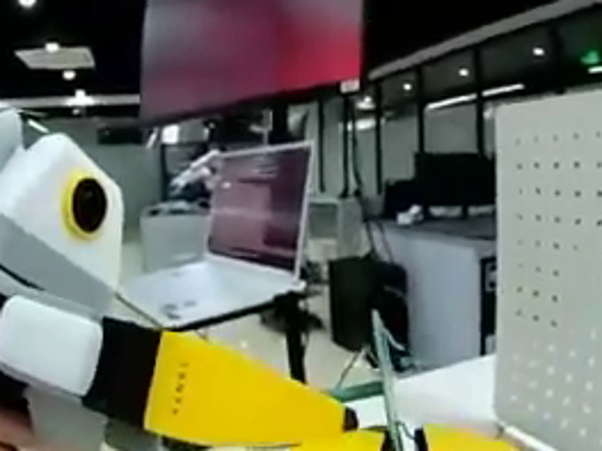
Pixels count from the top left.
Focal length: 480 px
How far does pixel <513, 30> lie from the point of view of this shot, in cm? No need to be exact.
384 cm
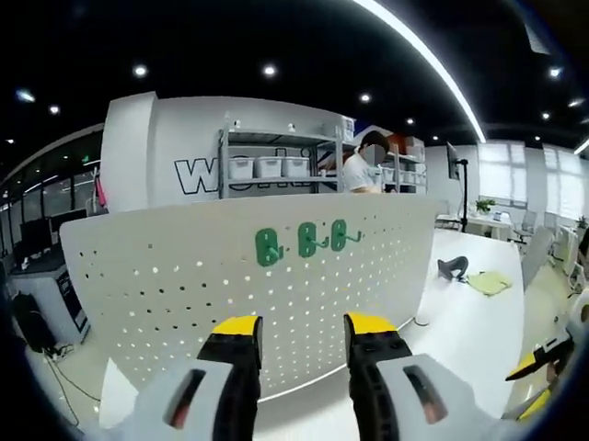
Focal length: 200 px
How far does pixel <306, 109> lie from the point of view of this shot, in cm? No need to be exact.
290 cm
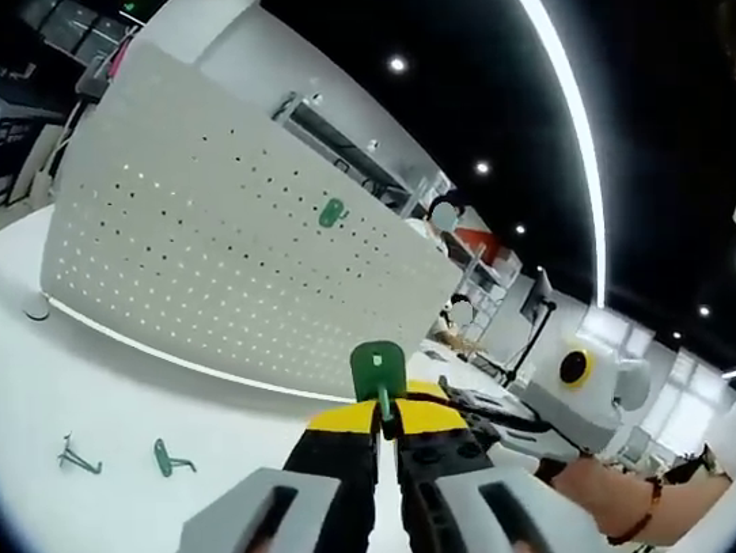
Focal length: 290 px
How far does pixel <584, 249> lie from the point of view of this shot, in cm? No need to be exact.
364 cm
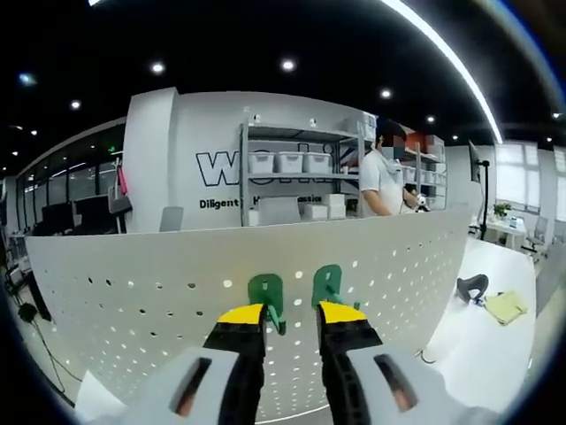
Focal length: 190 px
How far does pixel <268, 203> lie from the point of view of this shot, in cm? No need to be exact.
213 cm
